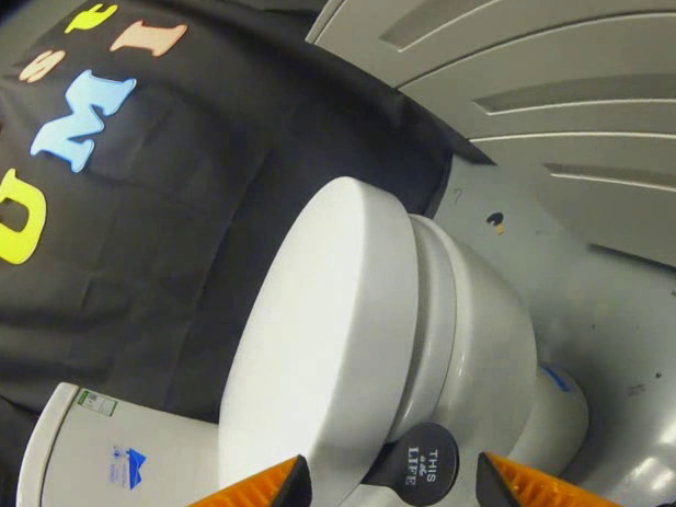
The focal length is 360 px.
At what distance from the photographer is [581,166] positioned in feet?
0.917

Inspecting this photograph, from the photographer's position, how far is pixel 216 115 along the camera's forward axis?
3.055 feet

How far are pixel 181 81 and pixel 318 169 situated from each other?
0.561m

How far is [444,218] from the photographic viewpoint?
88.3 cm

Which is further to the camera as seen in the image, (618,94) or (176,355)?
(176,355)

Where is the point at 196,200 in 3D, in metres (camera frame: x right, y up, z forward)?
(-0.395, 0.179, 0.945)

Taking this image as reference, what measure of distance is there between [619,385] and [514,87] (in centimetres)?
42.8

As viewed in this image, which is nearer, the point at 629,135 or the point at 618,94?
the point at 618,94

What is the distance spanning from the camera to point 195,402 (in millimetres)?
986

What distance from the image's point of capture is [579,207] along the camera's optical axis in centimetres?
36.1

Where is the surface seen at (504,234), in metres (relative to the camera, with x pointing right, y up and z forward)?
(0.332, 0.053, 0.672)

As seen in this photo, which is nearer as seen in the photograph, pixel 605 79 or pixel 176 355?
pixel 605 79

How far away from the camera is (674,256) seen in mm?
281

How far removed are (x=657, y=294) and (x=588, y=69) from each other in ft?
1.300

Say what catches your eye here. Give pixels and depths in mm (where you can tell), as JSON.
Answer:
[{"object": "white toilet", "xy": [453, 342]}, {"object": "grey floor", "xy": [672, 385], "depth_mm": 267}, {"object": "tank", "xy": [107, 461]}, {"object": "round black sticker", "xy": [417, 463]}, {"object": "grey panel", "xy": [595, 113], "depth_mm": 195}]

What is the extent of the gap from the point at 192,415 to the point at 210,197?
765 millimetres

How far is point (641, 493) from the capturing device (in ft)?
0.685

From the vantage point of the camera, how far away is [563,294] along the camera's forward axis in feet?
1.607
